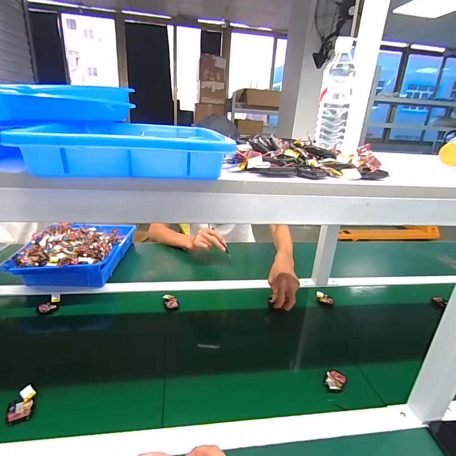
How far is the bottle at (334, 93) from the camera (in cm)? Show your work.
Endpoints: (344, 36), (328, 149)
Actual size ≈ 23.0 cm
Apparent size = √((344 − 328)² + (149 − 36)²) = 114 px
Focal length ≈ 290 px
Depth = focal length × actual size ÷ apparent size = 290 × 23.0 ÷ 114 = 58.5 cm
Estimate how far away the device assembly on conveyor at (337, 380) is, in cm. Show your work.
Endpoints: (324, 380), (347, 380)
Actual size ≈ 4.8 cm
Apparent size = 347 − 324 = 23 px
Depth = focal length × actual size ÷ apparent size = 290 × 4.8 ÷ 23 = 60.5 cm
